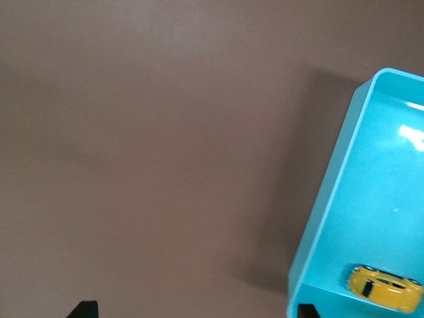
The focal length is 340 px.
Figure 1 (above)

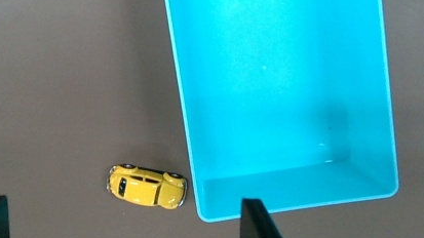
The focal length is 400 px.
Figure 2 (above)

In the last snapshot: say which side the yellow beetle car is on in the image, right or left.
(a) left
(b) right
(a)

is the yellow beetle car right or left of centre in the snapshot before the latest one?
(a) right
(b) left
(a)

